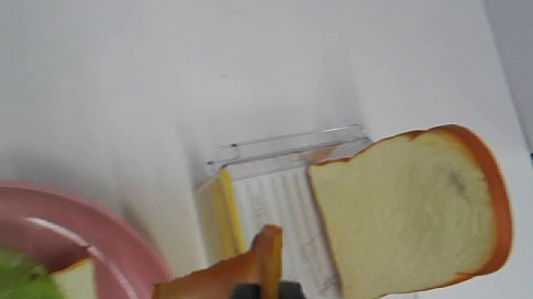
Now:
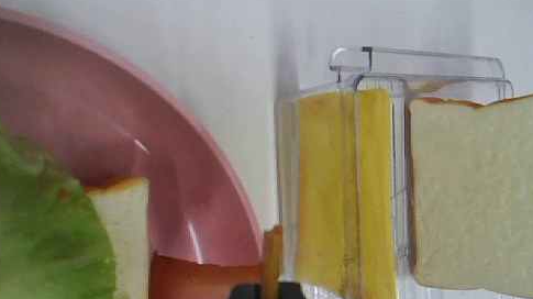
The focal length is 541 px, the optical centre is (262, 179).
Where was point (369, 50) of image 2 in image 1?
[235, 145]
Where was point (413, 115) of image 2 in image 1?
[313, 177]
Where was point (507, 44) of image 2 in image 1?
[395, 104]
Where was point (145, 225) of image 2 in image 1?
[93, 288]
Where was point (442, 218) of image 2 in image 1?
[348, 247]
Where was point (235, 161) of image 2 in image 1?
[166, 237]
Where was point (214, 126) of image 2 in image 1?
[145, 217]
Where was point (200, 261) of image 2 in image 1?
out of view
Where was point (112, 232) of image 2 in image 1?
[70, 295]
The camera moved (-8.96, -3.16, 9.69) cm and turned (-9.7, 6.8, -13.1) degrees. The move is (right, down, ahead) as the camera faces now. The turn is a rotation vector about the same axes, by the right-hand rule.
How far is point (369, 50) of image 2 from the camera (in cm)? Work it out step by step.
Same point in image 1: (235, 145)
Lens distortion: small
Corrected for the turn = (235, 145) rotated by (9.7, -6.8, 13.1) degrees = (188, 38)
Parallax in x = 188 - 369 = -181 px
Pixels from centre = 188 - 262 = -74 px
Depth = (focal length × move right - pixels from centre × move ahead) / parallax = (541 × (-8.96) - (-74) × 9.69) / (-181) = (-4847.36 - (-717.06)) / (-181) = -4130.3 / (-181) = 22.8 cm
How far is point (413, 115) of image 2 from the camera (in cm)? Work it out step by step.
Same point in image 1: (313, 177)
Lens distortion: small
Corrected for the turn = (313, 177) rotated by (9.7, -6.8, 13.1) degrees = (259, 90)
Parallax in x = 259 - 413 = -154 px
Pixels from centre = 259 - 262 = -3 px
Depth = (focal length × move right - pixels from centre × move ahead) / parallax = (541 × (-8.96) - (-3) × 9.69) / (-154) = (-4847.36 - (-29.07)) / (-154) = -4818.29 / (-154) = 31.3 cm
